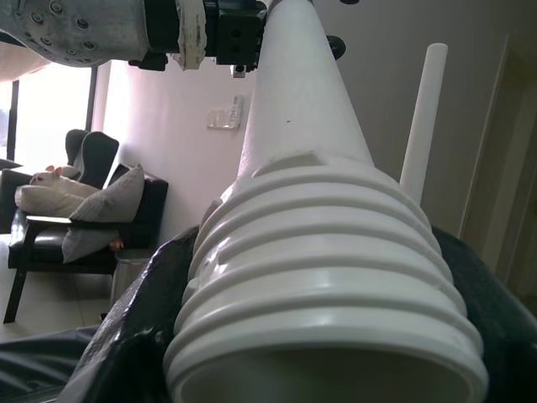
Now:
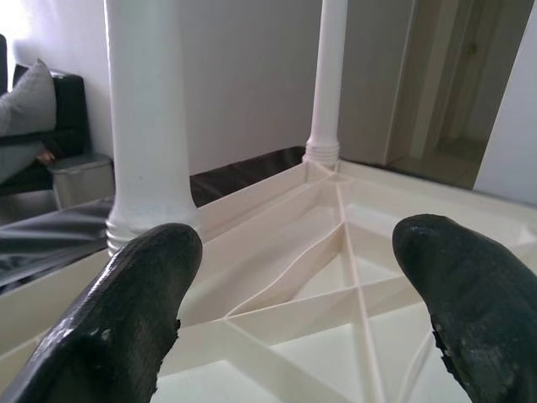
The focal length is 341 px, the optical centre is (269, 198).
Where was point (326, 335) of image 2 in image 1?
out of view
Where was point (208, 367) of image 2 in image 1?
out of view
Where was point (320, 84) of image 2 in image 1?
hidden
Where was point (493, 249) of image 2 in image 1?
on the gripper
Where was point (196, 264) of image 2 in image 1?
on the gripper
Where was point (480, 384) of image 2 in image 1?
on the gripper
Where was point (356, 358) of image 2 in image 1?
out of view
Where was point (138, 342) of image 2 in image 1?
on the gripper
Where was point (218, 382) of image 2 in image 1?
out of view
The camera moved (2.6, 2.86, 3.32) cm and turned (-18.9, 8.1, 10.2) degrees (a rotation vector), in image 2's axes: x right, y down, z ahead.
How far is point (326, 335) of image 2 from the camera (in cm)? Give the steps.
Same point in image 1: out of view, so can't triangulate
Depth ≈ 21.2 cm
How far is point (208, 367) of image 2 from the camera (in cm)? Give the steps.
Same point in image 1: out of view, so can't triangulate
Depth ≈ 18.7 cm
